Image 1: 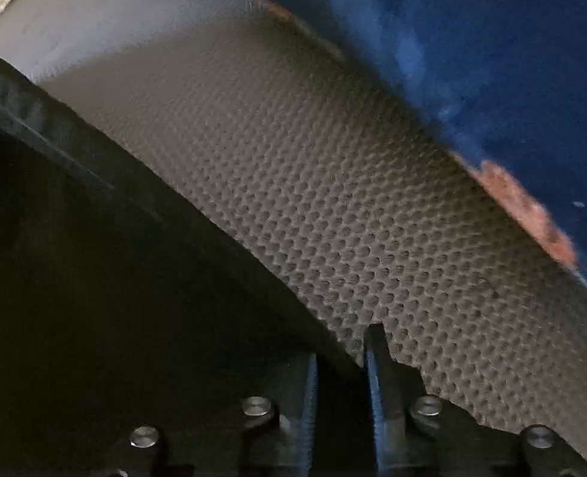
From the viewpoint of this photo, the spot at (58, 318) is 14.3 cm away.
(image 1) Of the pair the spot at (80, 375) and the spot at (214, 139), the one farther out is the spot at (214, 139).
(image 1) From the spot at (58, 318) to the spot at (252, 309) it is 9.7 cm.
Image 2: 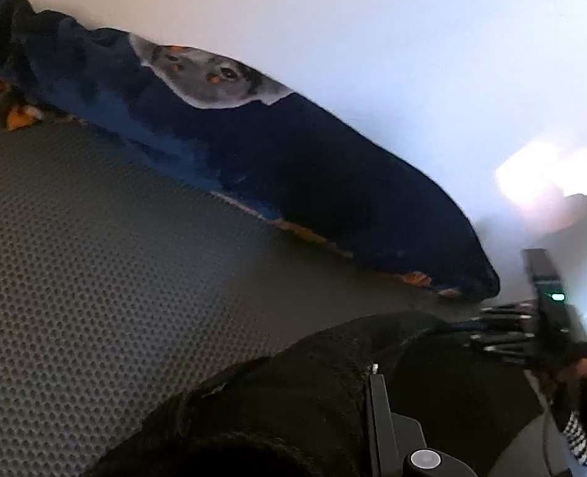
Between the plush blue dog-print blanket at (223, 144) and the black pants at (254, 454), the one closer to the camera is the black pants.
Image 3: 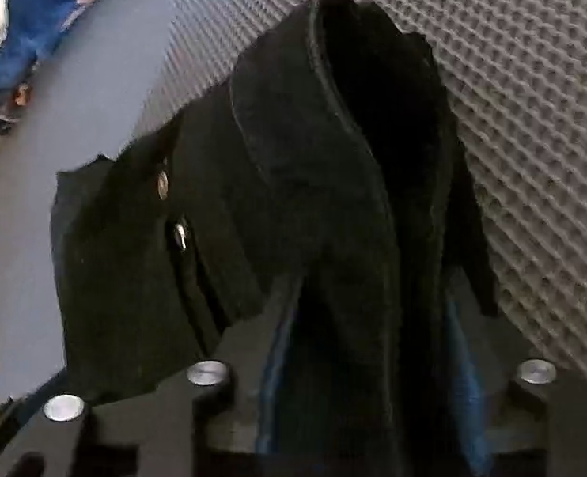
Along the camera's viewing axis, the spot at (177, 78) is 30.1 cm out.
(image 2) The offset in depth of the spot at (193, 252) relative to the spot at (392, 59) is -6.5 cm.
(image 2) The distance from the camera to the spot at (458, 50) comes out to 32.2 cm.
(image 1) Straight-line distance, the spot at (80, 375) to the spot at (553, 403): 19.9 cm.
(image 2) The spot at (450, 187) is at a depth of 45.5 cm.
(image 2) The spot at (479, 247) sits 51.2 cm from the camera.
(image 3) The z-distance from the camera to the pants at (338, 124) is 11.6 cm.
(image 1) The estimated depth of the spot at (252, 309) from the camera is 13.1 cm.
